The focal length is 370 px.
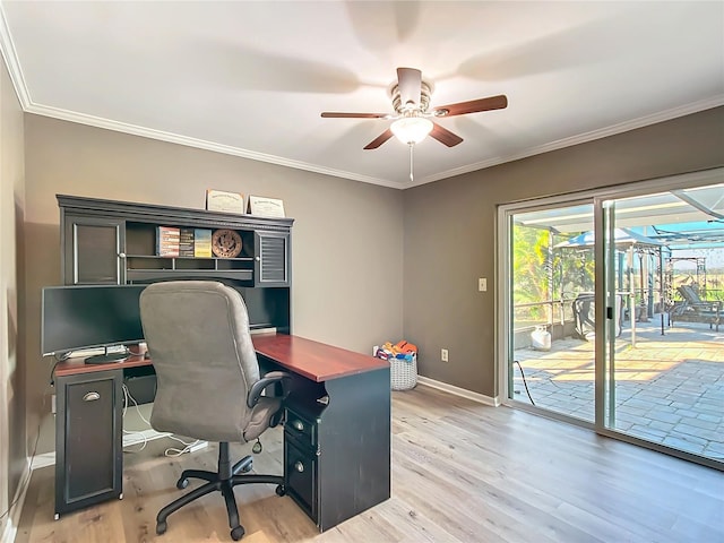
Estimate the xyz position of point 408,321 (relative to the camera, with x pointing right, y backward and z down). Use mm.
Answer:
(572, -4547, 613)

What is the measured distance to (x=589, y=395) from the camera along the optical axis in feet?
10.2

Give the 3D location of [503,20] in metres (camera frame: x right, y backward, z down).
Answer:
(0.62, -1.64, -1.10)

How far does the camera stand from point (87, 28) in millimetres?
1701

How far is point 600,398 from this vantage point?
9.78 ft

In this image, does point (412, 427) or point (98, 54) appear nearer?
point (98, 54)

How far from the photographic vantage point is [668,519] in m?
1.92

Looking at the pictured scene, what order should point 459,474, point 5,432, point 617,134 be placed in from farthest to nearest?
1. point 617,134
2. point 459,474
3. point 5,432

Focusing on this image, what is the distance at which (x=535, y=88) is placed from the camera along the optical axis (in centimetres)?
224

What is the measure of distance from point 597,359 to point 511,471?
1253 millimetres

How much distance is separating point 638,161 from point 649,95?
54cm

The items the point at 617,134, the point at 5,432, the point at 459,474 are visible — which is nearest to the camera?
the point at 5,432

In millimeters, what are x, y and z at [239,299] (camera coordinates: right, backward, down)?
(-582, -1772, 132)

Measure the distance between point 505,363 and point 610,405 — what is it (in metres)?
0.91

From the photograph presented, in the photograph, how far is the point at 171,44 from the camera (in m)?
1.81

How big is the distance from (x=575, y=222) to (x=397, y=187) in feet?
6.55

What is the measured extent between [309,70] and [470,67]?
0.87m

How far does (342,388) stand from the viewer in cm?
196

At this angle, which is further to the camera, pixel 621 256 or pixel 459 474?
pixel 621 256

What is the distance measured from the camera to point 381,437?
2.10 meters

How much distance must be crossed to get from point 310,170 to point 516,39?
7.74ft

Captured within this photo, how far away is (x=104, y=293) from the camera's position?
242 centimetres

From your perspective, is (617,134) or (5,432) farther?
(617,134)
